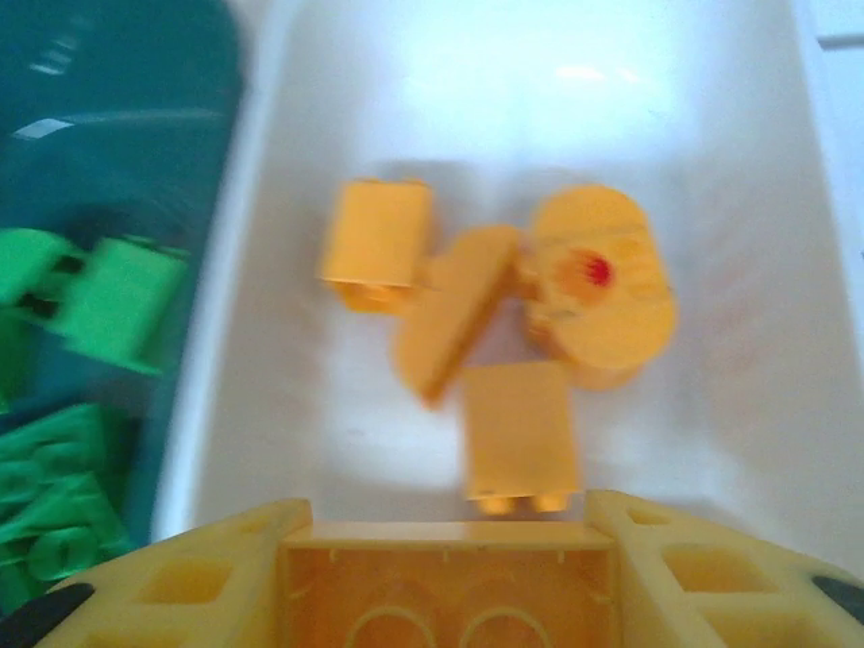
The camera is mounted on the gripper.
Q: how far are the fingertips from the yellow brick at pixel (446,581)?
0.8in
